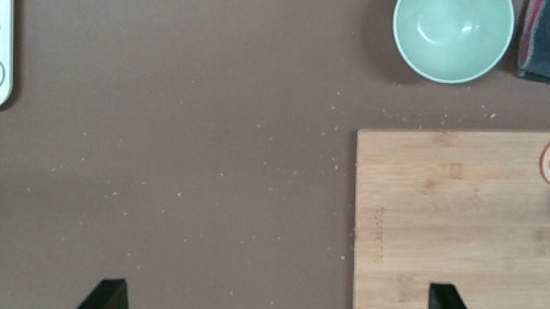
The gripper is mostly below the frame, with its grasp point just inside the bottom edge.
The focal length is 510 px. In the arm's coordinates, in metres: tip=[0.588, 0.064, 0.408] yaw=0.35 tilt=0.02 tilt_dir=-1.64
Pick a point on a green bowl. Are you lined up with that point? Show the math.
Green bowl: pixel (454, 21)
Where the gripper would land: (306, 113)
Offset right in the picture: about 0.157 m
Offset up in the picture: about 0.099 m
Picture right, in the arm's axes = (cos(yaw), sin(yaw)) = (cos(0.35), sin(0.35)) = (0.939, 0.343)
Picture up, in the arm's axes = (-sin(yaw), cos(yaw)) = (-0.343, 0.939)
Move = offset right * picture right + offset up * picture up = 0.157 * (0.939, 0.343) + 0.099 * (-0.343, 0.939) = (0.113, 0.147) m
Target = tip + move = (0.588, 0.064) + (0.113, 0.147) = (0.701, 0.211) m
Distance to move = sqrt(0.113^2 + 0.147^2) = 0.185 m
Lined up (within 0.02 m)? 0.185 >= 0.02, so no
